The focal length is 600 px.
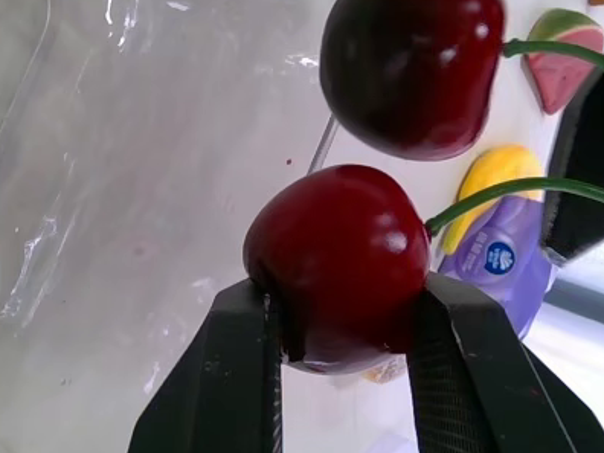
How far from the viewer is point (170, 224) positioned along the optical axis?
198mm

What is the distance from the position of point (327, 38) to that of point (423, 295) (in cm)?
4.7

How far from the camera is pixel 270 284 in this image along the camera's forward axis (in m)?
0.091

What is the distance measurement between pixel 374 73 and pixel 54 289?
4.56 inches

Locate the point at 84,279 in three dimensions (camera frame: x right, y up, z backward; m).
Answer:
(-0.064, -0.016, -0.175)

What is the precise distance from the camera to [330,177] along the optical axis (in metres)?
0.094

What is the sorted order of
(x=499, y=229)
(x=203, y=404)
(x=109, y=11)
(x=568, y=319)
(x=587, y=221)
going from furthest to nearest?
(x=568, y=319)
(x=499, y=229)
(x=109, y=11)
(x=587, y=221)
(x=203, y=404)

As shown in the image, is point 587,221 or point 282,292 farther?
point 587,221

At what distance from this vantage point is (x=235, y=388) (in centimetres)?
6.7

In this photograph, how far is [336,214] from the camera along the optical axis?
0.287 ft

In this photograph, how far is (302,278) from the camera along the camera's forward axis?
0.285 feet

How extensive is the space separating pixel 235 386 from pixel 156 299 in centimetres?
14.4

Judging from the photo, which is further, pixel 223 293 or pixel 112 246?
pixel 112 246

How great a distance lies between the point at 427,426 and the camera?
0.083 metres

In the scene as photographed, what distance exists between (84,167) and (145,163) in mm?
21

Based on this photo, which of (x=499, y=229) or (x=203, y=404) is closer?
(x=203, y=404)

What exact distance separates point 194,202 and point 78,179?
0.161ft

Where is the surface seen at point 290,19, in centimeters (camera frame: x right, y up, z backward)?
(-0.4, 7.6, -22.1)

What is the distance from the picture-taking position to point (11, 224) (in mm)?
152

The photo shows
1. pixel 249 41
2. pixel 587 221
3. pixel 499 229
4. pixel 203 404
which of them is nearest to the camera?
pixel 203 404

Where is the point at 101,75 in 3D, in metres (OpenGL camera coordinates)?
(-0.054, 0.040, -0.160)

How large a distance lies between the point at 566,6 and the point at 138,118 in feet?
1.585

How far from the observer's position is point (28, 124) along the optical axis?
0.148 m
